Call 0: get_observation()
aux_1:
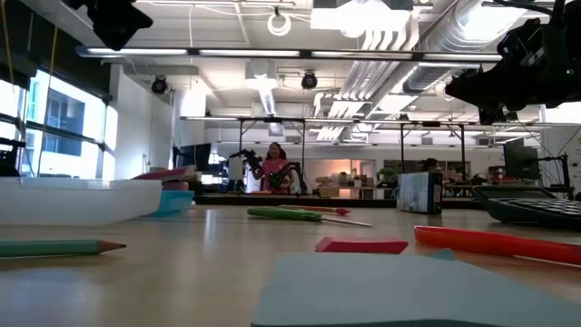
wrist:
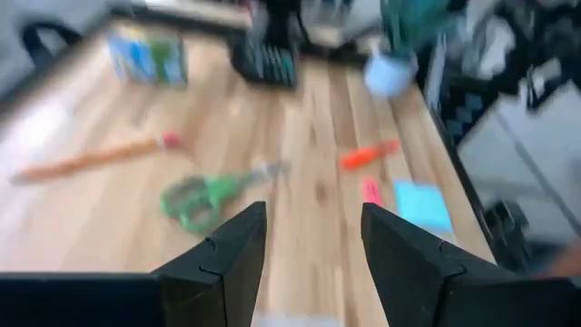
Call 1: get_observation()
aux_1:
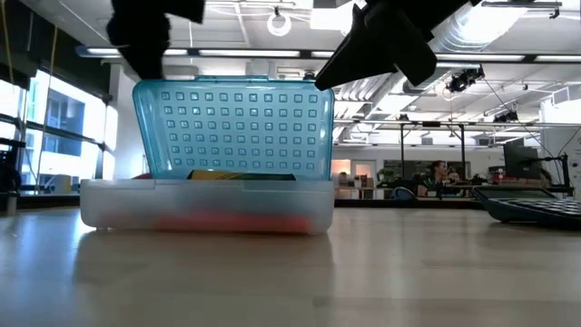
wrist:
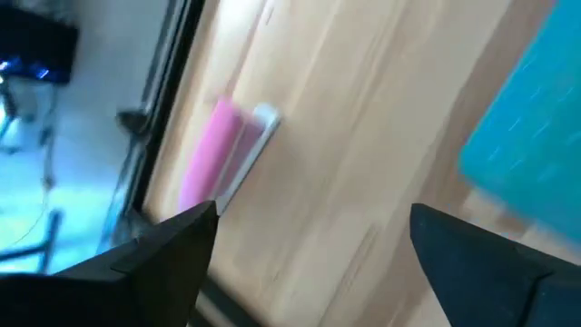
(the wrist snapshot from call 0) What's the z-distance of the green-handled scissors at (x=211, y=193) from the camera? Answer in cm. 39.0
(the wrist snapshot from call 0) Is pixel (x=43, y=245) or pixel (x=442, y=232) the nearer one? pixel (x=43, y=245)
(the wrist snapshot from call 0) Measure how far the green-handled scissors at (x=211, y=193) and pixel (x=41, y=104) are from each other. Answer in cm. 31.5
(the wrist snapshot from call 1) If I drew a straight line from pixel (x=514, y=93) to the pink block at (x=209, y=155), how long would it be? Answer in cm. 25.9
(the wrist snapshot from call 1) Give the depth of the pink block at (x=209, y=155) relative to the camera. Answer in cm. 28.2
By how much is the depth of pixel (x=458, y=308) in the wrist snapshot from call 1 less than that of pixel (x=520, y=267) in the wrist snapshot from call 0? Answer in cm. 32.4
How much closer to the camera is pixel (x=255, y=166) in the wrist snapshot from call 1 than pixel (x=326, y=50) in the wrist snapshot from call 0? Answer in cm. 36.4
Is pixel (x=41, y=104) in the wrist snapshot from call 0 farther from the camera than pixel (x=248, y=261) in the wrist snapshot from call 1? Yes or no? yes
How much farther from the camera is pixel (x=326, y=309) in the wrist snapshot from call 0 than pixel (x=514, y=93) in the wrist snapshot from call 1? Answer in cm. 11.4
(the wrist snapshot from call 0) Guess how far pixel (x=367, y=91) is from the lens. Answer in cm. 66.1
